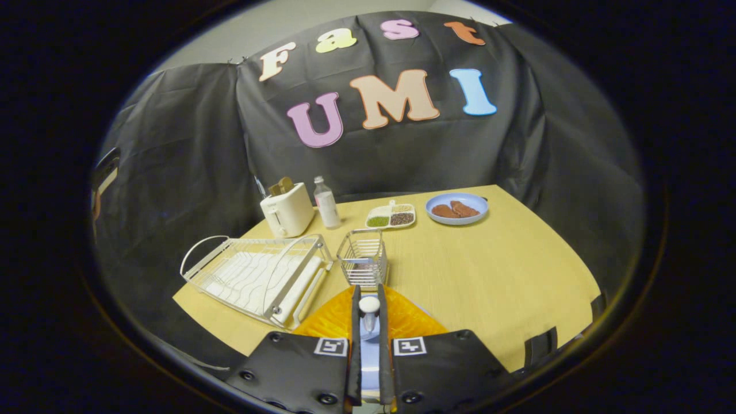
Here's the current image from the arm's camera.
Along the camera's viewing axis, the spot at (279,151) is 89 centimeters out.
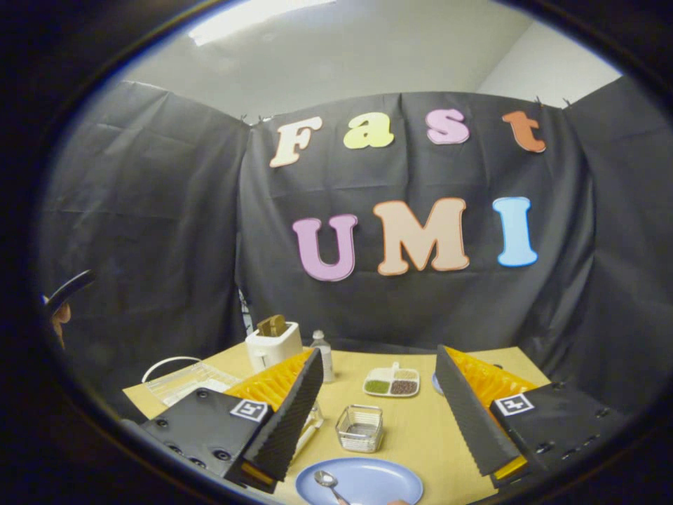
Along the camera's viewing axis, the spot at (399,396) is 47 centimeters out.
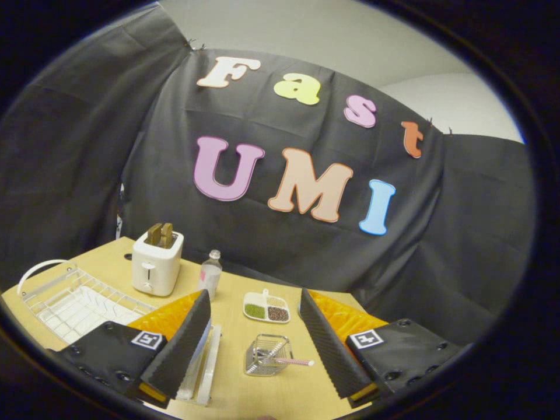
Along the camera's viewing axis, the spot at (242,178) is 80 centimeters out.
